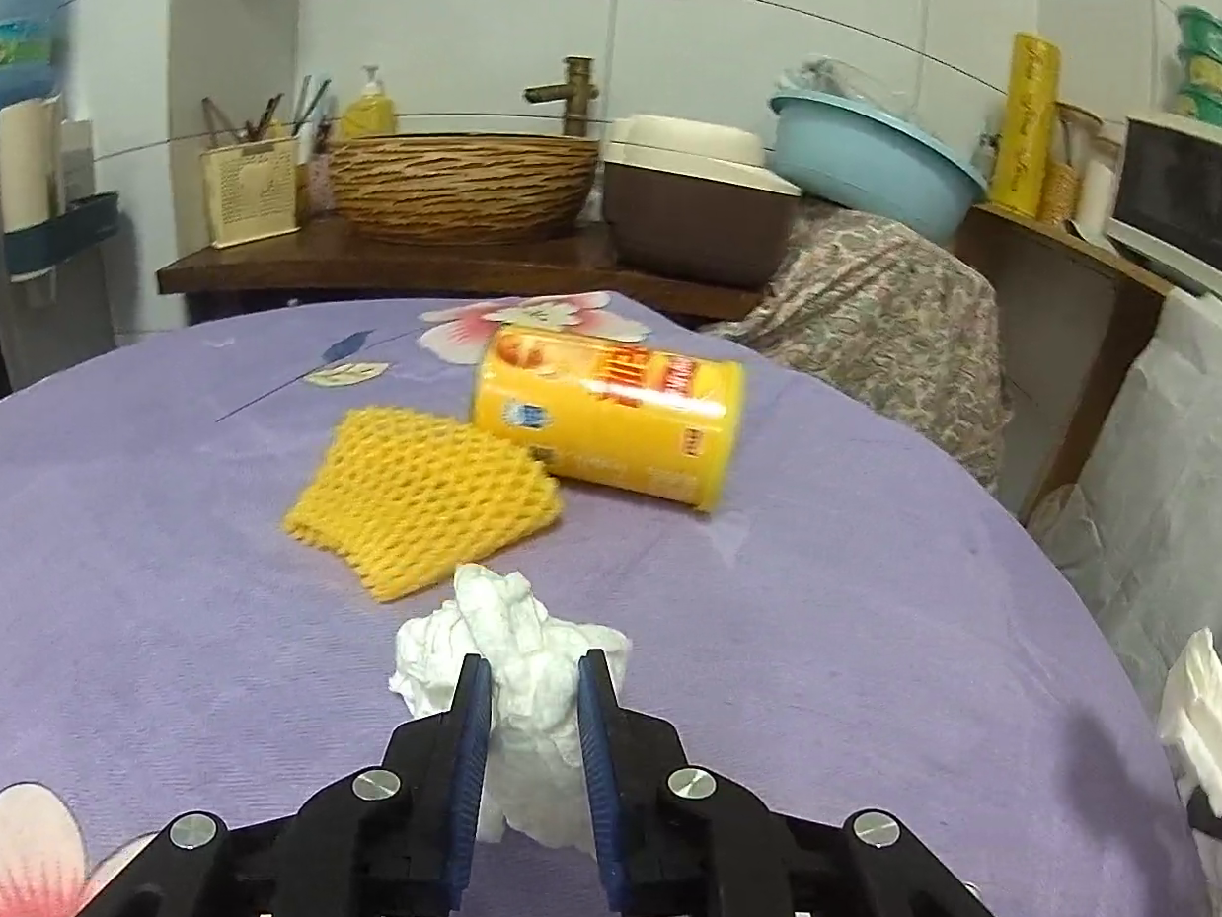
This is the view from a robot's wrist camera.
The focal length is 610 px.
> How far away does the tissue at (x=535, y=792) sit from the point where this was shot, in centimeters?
11.7 cm or so.
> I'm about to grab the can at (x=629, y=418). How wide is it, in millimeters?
That'd be about 60 mm.
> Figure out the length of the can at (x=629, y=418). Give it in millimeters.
Best guess, 109 mm.
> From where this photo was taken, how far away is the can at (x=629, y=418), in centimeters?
Maybe 23.9 cm.
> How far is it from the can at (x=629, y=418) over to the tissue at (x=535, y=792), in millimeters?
roughly 160 mm
